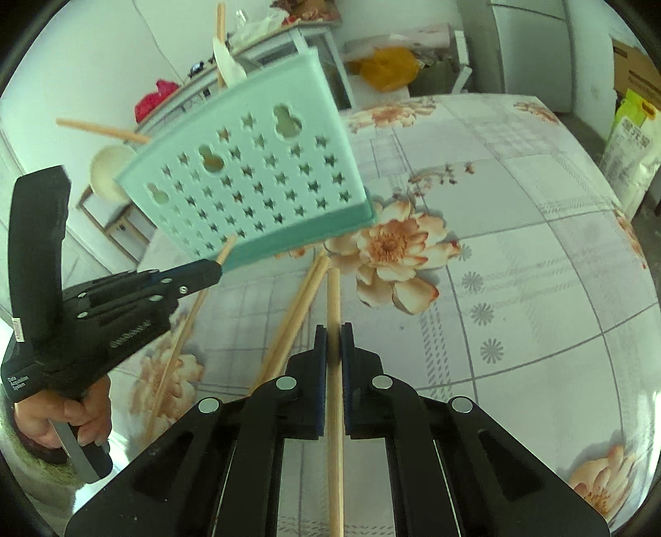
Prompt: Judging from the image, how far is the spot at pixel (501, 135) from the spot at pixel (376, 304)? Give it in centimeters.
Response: 26.8 cm

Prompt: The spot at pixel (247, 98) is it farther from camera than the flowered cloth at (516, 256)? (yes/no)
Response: no

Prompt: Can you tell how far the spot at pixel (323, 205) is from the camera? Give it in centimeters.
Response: 19.0 cm

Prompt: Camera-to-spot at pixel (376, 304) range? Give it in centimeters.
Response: 16.3 cm

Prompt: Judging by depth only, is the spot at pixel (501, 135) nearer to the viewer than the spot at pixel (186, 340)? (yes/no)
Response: no

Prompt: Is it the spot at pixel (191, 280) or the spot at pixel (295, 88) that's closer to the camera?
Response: the spot at pixel (295, 88)

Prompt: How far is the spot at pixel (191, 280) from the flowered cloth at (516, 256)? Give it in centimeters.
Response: 22.3 cm

